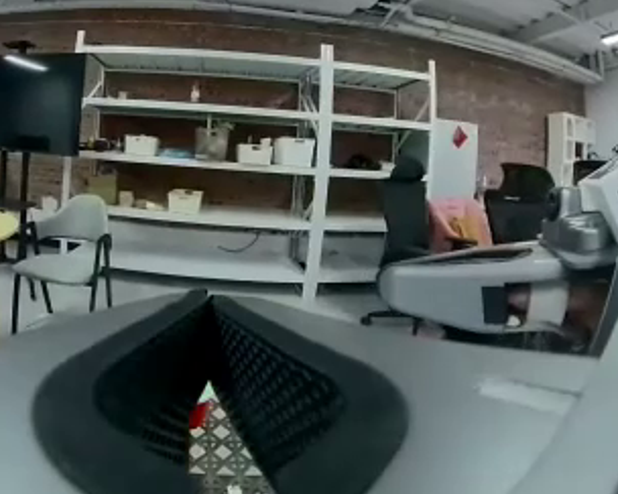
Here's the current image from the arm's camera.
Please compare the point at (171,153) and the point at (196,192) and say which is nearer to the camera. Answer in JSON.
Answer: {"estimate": "point at (171,153)"}
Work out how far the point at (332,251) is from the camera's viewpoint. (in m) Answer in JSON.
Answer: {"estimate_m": 3.31}
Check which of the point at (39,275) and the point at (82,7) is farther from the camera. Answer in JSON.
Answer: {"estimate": "point at (82,7)"}
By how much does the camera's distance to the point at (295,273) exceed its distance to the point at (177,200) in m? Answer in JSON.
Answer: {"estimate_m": 0.54}
